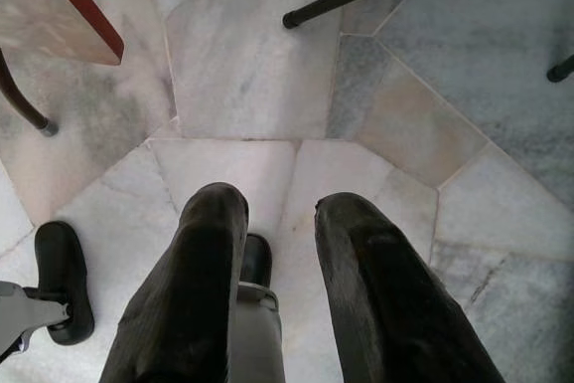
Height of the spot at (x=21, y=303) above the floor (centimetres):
18.6
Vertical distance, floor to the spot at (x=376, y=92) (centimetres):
0.0
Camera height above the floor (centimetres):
65.3
